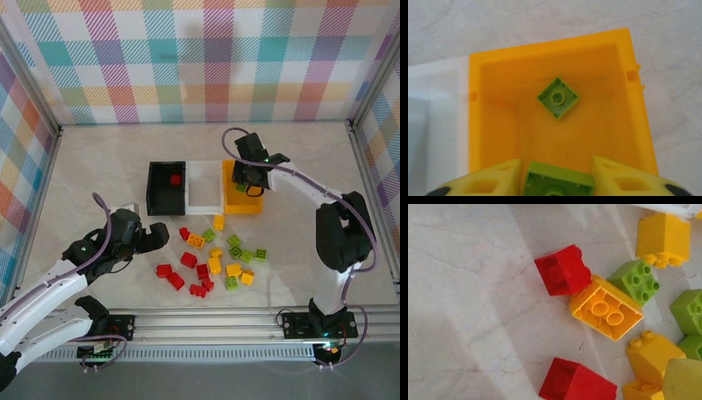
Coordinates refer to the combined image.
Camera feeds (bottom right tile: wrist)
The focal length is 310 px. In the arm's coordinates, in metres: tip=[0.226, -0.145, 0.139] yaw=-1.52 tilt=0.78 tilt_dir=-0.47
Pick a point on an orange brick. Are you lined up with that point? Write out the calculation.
Orange brick: pixel (605, 308)
Spot straight below the gripper: (429, 348)
Offset right in the picture: about 0.123 m
Offset up in the picture: about 0.026 m
Picture right, in the arm's axes = (cos(yaw), sin(yaw)) = (cos(-1.52), sin(-1.52)) = (0.051, -0.999)
Picture up, in the arm's axes = (-sin(yaw), cos(yaw)) = (0.999, 0.051)
Move = offset right * picture right + offset up * picture up = 0.123 * (0.051, -0.999) + 0.026 * (0.999, 0.051) = (0.032, -0.122) m
Target = tip + move = (0.226, -0.145) + (0.032, -0.122) = (0.258, -0.267) m
Length of the move = sqrt(0.032^2 + (-0.122)^2) = 0.126 m
Lined up (within 0.02 m)? 0.126 >= 0.02, so no
